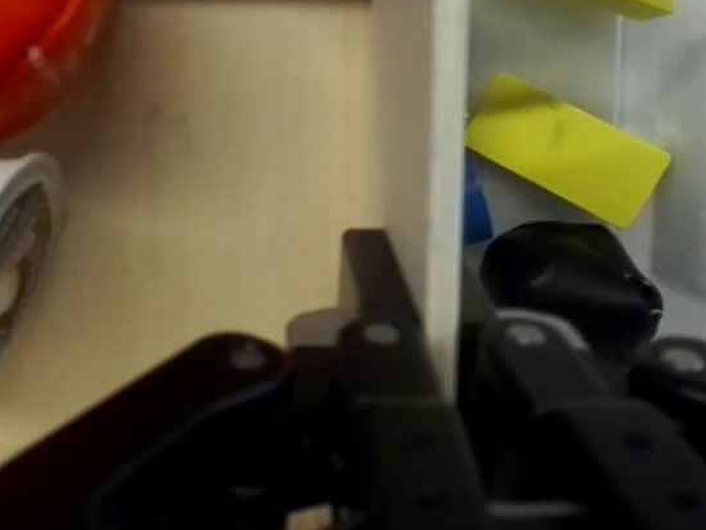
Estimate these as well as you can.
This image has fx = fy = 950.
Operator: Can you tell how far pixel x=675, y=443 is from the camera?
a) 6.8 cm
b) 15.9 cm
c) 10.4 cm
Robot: c
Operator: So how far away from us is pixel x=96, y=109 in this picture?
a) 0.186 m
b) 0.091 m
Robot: a
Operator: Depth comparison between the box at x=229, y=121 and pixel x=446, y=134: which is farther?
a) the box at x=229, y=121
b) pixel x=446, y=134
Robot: a
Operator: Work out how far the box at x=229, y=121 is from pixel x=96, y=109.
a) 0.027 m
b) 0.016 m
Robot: a
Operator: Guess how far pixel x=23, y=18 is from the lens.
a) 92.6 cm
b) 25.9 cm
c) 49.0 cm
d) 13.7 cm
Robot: d
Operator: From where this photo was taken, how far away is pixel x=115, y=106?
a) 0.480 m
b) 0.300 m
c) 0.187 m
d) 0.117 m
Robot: c
